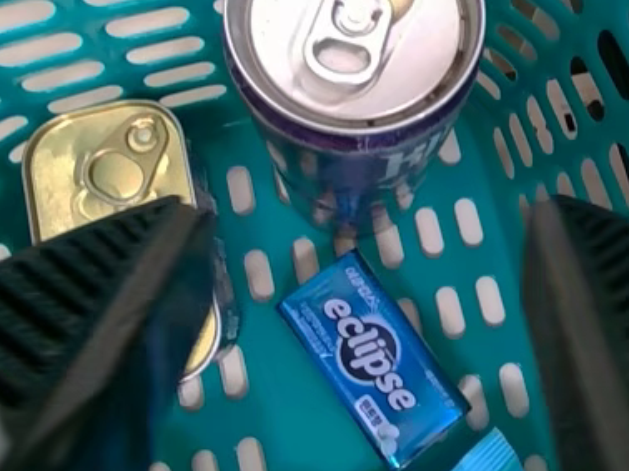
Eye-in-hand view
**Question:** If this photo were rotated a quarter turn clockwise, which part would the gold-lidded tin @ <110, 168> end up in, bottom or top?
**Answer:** Top.

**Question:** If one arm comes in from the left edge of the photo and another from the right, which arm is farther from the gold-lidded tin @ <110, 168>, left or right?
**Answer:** Right.

